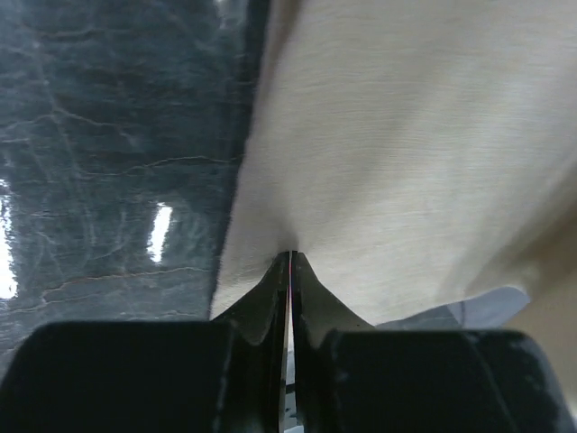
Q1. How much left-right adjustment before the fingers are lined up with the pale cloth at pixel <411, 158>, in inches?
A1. 1.9 in right

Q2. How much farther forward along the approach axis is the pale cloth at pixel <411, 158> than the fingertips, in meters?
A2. 0.025 m

